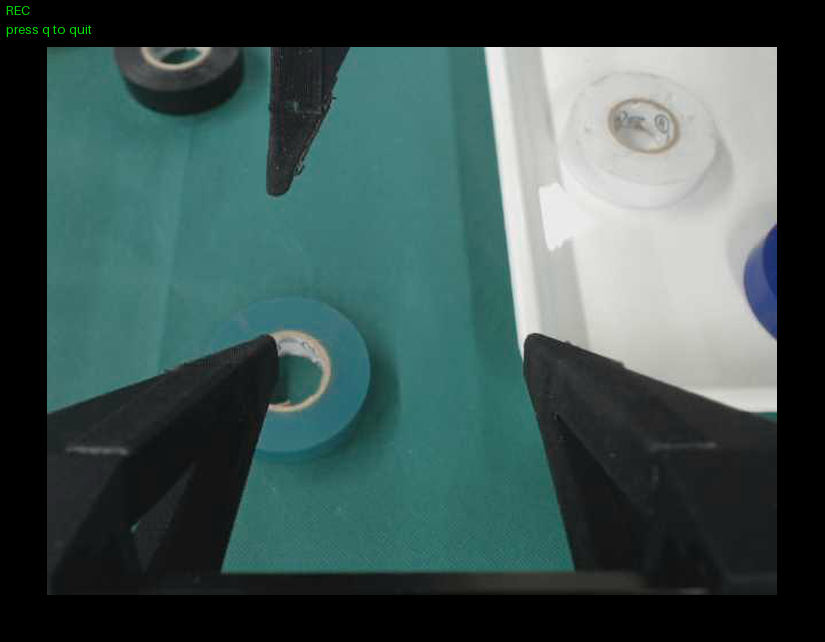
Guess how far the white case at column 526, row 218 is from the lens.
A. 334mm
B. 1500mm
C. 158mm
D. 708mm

A

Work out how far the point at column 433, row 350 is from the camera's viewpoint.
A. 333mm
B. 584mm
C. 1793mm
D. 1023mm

A

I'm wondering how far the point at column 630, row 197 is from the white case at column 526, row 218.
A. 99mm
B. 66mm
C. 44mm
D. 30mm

B

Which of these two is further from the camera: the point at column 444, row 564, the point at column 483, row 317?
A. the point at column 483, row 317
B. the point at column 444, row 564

A

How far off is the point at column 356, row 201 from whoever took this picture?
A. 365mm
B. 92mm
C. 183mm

A

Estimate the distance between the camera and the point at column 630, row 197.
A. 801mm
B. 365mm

B

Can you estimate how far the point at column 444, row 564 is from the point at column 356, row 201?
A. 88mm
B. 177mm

B

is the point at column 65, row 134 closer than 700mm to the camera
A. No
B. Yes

B

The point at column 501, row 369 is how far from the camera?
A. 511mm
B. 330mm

B

